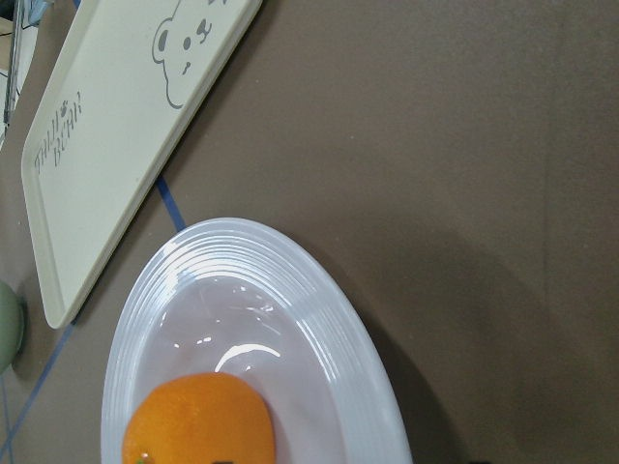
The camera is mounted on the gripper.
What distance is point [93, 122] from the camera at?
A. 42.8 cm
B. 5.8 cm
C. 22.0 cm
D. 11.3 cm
A
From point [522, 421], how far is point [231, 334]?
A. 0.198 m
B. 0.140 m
B
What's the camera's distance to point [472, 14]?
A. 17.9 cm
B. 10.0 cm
A
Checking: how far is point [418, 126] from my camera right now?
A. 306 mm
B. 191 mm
B
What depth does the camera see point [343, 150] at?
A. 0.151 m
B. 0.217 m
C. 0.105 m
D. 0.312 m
B
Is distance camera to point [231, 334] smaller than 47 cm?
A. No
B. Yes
B
